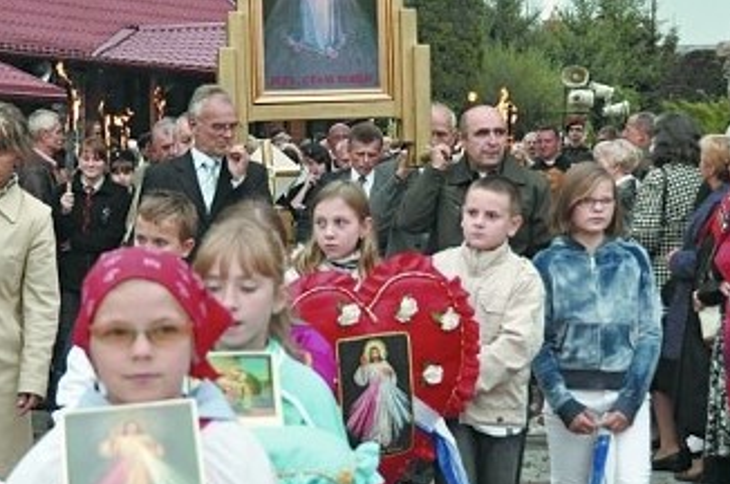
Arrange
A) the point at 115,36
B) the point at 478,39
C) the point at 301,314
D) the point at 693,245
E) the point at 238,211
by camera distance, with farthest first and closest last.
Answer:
the point at 478,39 → the point at 115,36 → the point at 693,245 → the point at 301,314 → the point at 238,211

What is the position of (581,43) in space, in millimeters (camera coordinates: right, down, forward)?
(6074, -5575, 56795)

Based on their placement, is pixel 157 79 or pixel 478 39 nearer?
pixel 157 79

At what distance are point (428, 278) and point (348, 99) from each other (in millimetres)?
8781

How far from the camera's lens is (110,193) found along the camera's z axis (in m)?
12.4

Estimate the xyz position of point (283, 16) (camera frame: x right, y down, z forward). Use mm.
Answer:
(-643, -1772, 15821)

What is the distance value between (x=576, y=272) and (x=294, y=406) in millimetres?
3292

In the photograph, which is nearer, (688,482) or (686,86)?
(688,482)

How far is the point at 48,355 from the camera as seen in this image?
7984 millimetres

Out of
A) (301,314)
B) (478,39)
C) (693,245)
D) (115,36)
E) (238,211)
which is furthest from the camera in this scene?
(478,39)

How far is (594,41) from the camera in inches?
2235

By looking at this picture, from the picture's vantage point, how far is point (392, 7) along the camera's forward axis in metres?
16.3

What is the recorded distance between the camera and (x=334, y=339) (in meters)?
6.91

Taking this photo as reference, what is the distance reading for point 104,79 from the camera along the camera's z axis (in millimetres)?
35684

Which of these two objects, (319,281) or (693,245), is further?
(693,245)

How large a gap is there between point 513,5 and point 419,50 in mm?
43625

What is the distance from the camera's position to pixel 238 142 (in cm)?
1187

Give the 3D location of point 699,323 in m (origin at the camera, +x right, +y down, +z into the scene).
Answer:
(1.94, 0.47, 11.76)

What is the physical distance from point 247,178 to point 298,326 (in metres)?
5.39

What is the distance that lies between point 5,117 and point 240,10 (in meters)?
8.25

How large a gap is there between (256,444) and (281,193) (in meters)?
10.7

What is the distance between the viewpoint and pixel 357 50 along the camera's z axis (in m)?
16.0

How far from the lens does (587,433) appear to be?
792 centimetres
